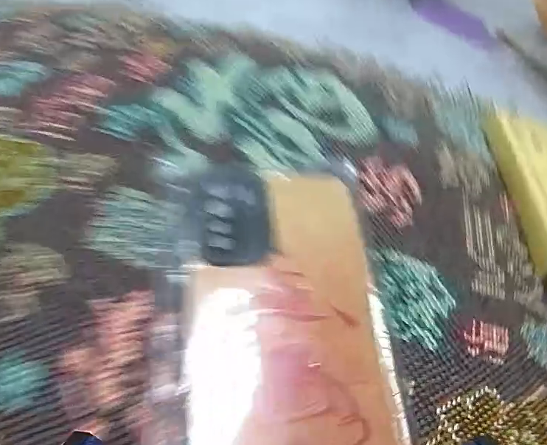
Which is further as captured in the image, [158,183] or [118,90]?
[118,90]

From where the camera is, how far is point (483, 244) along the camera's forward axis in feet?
0.67

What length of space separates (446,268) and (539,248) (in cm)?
6.0

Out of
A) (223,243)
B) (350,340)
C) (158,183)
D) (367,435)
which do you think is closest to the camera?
(367,435)

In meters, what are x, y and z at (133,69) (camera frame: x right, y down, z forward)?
(-0.084, -0.095, 0.258)

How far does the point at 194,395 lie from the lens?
12.8 centimetres

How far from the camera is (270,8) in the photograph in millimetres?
1645

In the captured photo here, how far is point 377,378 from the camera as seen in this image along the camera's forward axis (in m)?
0.14

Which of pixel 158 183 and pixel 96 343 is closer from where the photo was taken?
pixel 96 343

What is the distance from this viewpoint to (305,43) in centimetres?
31.0

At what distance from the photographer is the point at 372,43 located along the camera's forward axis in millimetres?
1561

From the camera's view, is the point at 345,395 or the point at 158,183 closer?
the point at 345,395

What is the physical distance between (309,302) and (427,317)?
53mm

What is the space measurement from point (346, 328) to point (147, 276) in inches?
2.97

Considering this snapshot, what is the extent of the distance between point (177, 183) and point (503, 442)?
0.563 ft

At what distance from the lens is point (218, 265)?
0.16 meters

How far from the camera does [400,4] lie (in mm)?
1922

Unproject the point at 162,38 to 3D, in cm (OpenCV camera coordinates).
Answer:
(-7.5, -12.9, 28.9)

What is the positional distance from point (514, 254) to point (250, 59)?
0.637ft

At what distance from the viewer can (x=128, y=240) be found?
0.17 metres

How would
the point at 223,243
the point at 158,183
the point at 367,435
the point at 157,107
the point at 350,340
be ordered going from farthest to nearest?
the point at 157,107 > the point at 158,183 > the point at 223,243 > the point at 350,340 > the point at 367,435

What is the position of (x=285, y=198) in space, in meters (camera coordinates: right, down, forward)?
(0.005, -0.010, 0.187)

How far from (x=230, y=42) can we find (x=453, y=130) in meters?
0.16
